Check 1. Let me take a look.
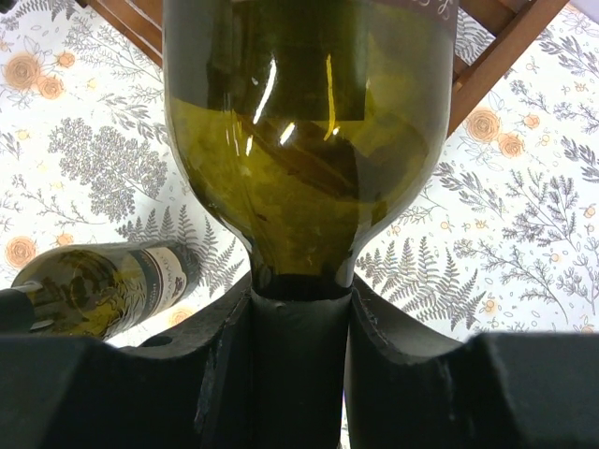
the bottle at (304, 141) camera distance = 8.5 centimetres.
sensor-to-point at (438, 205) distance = 43.1 centimetres.
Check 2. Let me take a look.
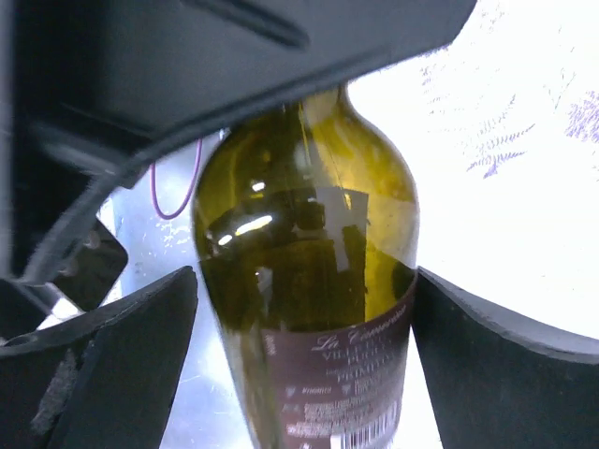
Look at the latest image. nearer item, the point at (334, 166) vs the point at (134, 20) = The point at (134, 20).
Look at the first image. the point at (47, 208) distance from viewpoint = 44.1 centimetres.
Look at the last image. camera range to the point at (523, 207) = 36.0 centimetres.
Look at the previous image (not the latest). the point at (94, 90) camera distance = 44.4 centimetres.
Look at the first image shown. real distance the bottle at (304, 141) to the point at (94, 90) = 46.5 centimetres.
